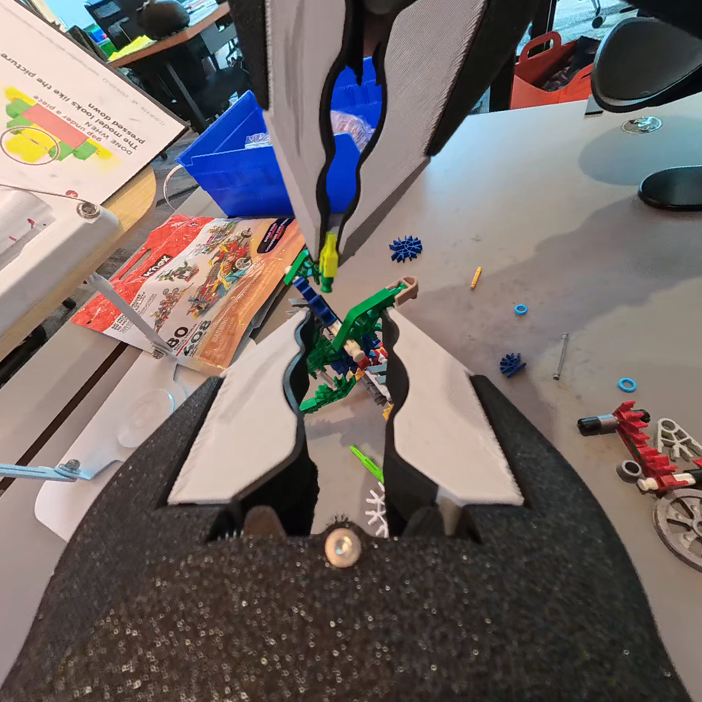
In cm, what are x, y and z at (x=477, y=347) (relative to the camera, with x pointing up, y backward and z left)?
(0.3, -26.6, -10.6)

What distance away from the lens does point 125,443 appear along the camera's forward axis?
0.30 m

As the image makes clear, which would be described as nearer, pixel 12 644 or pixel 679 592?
pixel 679 592

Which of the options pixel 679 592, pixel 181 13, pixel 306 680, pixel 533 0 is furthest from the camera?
pixel 181 13

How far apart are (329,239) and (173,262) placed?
438mm

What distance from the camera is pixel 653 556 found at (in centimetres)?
17.1

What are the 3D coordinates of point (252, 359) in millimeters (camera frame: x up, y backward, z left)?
(-3, -101, 32)

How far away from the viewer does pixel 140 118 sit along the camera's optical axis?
24.4 cm

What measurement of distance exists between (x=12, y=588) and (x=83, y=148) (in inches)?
14.27

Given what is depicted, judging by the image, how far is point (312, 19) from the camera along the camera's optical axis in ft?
0.30

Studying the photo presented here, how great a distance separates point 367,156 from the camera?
11.6 centimetres

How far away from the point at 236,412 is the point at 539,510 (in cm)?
7.0

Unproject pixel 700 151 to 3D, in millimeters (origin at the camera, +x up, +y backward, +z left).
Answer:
(196, -308, -342)

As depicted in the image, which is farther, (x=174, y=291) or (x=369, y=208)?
(x=174, y=291)

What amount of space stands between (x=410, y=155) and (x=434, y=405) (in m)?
0.09

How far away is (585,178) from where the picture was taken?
0.33 meters

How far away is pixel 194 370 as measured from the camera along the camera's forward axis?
1.129ft

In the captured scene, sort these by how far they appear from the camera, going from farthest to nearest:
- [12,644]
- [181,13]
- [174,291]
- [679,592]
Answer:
1. [181,13]
2. [174,291]
3. [12,644]
4. [679,592]

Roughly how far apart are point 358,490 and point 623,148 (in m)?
0.45

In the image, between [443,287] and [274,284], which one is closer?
[443,287]

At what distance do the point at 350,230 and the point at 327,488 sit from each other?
18.8cm

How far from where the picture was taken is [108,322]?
1.459 feet

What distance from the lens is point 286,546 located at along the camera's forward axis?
52 mm
